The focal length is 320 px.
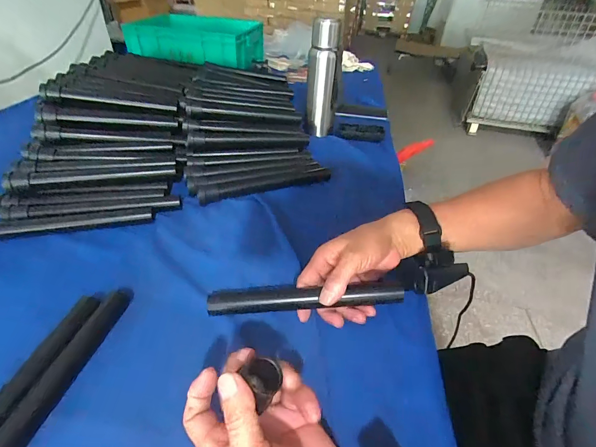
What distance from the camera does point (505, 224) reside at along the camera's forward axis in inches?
15.58

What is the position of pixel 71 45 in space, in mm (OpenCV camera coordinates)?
(-814, -639, 1167)

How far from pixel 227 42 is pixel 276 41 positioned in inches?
19.10

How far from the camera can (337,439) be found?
0.958ft

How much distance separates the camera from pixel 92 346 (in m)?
0.334

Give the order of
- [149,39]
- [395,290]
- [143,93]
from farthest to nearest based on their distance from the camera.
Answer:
[149,39]
[143,93]
[395,290]

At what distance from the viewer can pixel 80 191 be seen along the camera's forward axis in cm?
53.6

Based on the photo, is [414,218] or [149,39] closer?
[414,218]

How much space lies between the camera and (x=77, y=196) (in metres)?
0.529

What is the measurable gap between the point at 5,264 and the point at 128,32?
3.110 ft

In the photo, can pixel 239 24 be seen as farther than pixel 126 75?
Yes

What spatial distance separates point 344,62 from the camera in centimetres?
134.2

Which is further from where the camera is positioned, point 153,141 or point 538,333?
point 538,333

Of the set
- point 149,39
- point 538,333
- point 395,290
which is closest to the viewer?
point 395,290

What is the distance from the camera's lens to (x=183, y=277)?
1.392 feet

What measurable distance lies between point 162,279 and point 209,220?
139 mm

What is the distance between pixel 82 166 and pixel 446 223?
59.2 centimetres

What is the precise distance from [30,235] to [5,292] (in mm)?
105

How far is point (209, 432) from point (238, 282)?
206 mm

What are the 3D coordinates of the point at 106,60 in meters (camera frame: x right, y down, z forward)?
(-0.493, -0.422, 0.838)

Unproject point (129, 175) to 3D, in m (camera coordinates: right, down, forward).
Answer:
(-0.291, -0.083, 0.559)

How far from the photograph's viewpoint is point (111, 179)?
1.798ft

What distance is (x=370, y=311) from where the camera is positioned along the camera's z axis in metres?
0.369
